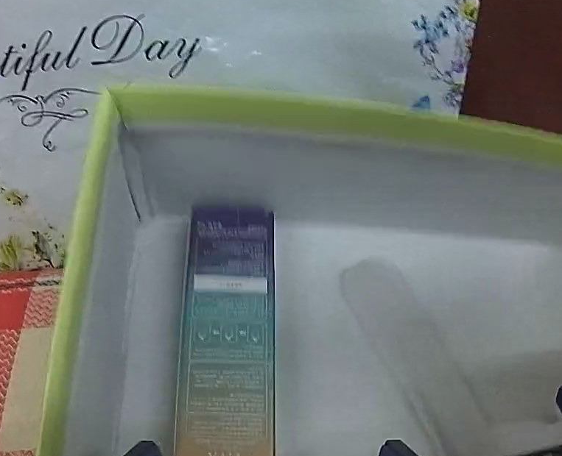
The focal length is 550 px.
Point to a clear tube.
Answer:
(413, 328)

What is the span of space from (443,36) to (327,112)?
12.5 cm

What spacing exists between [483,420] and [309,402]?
0.273 feet

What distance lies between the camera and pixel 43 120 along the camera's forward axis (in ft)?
0.905

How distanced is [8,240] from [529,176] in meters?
0.298

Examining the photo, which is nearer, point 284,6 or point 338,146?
point 338,146

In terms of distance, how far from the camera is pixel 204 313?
0.215 meters

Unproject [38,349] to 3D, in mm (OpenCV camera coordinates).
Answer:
(-127, 60, 261)

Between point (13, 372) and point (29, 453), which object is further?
point (13, 372)

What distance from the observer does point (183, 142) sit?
0.721 feet

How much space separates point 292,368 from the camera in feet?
0.751

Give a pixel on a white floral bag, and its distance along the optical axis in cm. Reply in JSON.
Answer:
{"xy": [41, 4], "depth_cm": 23.9}

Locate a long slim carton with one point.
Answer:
(229,365)

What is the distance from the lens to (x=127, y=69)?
270mm

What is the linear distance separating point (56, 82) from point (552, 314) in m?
0.288

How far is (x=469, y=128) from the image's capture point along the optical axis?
22.1cm

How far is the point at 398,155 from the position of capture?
9.18 inches

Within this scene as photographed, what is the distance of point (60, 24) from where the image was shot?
9.74 inches

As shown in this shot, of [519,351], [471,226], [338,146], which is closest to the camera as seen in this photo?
[338,146]

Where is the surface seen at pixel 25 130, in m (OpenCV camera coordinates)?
(-0.139, -0.058, 0.276)

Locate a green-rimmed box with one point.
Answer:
[100, 232]
